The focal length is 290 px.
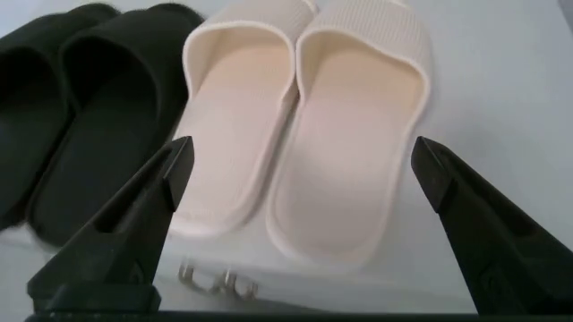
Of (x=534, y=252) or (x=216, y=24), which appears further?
(x=216, y=24)

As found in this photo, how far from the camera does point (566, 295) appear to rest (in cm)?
6.0

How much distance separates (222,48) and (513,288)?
0.267 meters

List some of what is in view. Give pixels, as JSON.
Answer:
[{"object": "white slippers", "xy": [304, 134]}]

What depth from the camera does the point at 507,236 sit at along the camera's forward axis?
0.074 meters

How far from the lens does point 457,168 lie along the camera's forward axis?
10.0 cm

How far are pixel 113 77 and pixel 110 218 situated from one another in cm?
24.3

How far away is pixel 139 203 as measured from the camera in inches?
3.35

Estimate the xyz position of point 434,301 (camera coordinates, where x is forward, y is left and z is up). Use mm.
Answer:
(192, -100, -94)

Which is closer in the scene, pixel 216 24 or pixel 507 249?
pixel 507 249

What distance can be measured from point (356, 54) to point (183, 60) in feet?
0.535

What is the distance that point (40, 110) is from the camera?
0.275m

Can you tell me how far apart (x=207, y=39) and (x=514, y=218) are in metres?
0.242

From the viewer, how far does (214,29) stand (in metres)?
0.230

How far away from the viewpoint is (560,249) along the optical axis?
0.230ft

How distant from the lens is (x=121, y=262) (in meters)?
0.070

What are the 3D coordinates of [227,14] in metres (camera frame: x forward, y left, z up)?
(0.232, 0.045, 0.116)

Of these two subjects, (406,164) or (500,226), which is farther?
(406,164)
